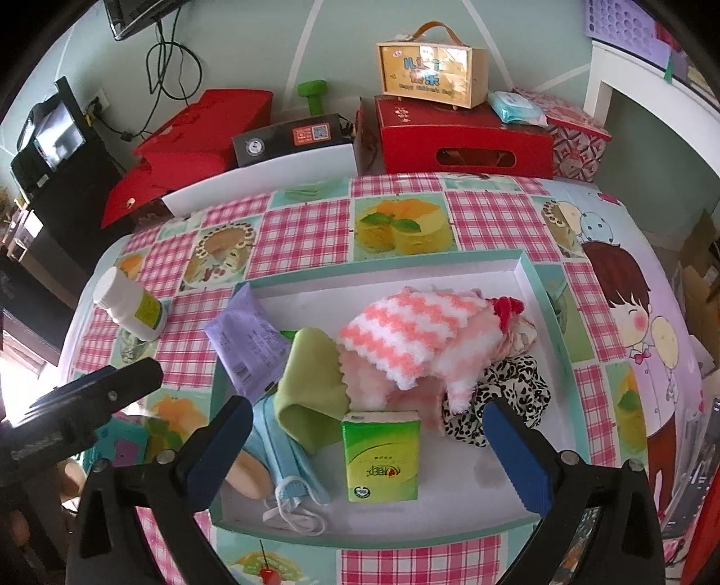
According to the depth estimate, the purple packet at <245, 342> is 21 cm from the camera.
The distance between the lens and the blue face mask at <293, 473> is 16 cm.
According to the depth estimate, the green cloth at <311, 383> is 16 cm from the camera.
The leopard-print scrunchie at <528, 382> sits 17 cm from the camera.
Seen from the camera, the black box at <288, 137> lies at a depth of 36 cm.
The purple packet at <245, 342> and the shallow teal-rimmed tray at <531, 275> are 26 cm apart.
